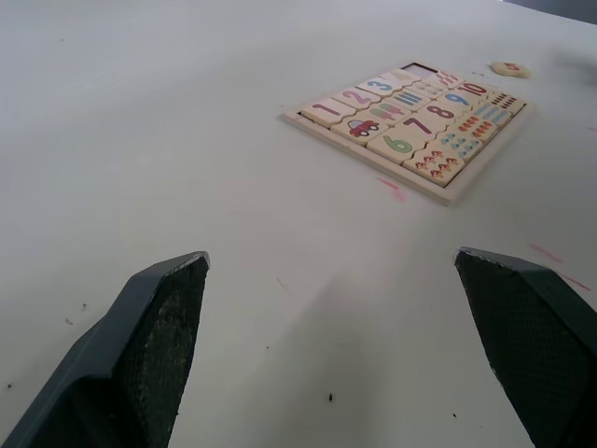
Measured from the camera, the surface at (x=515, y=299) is 8 cm away.
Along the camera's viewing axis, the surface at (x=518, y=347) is 8 cm out.
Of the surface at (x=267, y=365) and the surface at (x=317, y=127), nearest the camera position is the surface at (x=267, y=365).
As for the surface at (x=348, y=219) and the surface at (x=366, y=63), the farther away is the surface at (x=366, y=63).
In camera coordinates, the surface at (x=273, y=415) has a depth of 11 cm.
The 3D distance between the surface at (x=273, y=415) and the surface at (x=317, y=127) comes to 18 cm.
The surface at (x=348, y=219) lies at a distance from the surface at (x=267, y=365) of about 9 cm.
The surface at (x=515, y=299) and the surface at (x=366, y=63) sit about 32 cm from each other.
